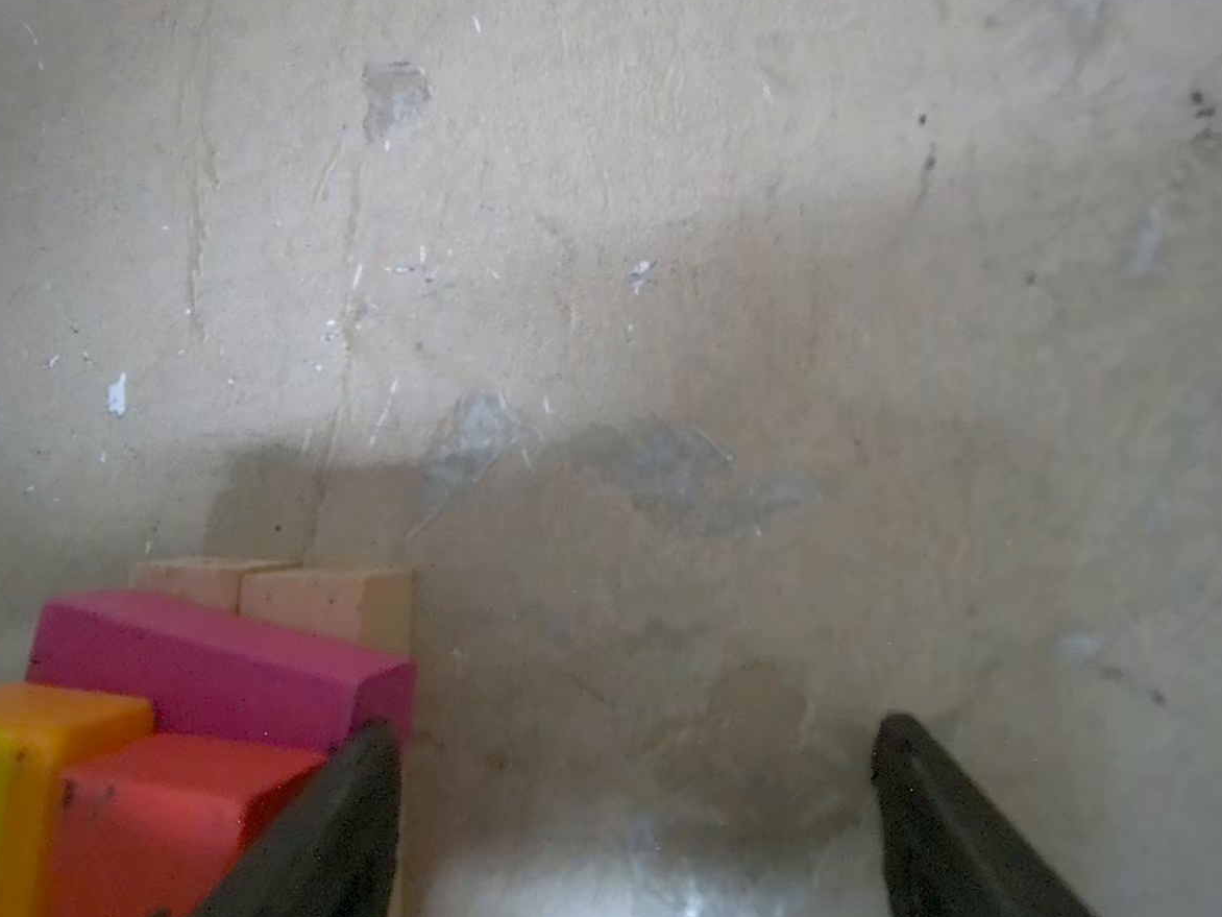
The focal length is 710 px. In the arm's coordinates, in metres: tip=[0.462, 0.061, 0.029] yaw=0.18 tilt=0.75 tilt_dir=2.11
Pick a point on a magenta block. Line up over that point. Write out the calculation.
Magenta block: at (237, 677)
Going straight down, the gripper lands at: (658, 731)
Gap right in the image ≈ -0.051 m
Gap up in the image ≈ 0.010 m
Image right, in the arm's axes = (cos(yaw), sin(yaw)) = (cos(0.18), sin(0.18)) = (0.984, 0.179)
Image up, in the arm's axes = (-sin(yaw), cos(yaw)) = (-0.179, 0.984)
Move = gap right · image right + gap up · image up = -0.051 · (0.984, 0.179) + 0.010 · (-0.179, 0.984) = (-0.052, 0.001) m
New position = tip + move = (0.462, 0.061) + (-0.052, 0.001) = (0.410, 0.062) m
Length of the move = √((-0.052)² + 0.001²) = 0.052 m
Lined up before moving (within 0.02 m)? 0.052 ≥ 0.02, so no
